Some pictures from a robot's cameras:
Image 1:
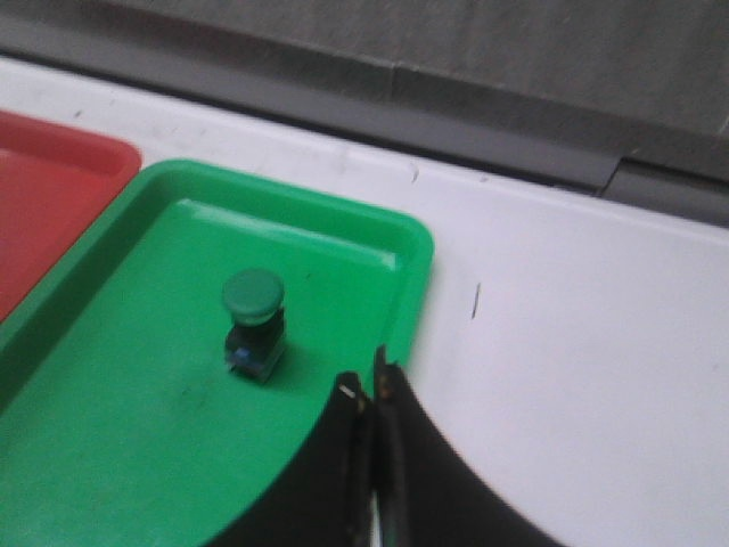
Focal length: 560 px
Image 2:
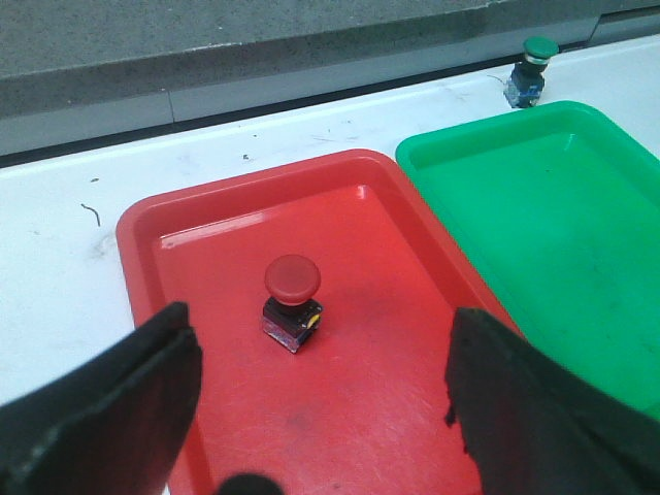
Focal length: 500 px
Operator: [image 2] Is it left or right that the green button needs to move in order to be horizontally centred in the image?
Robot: left
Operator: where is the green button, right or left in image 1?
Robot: left
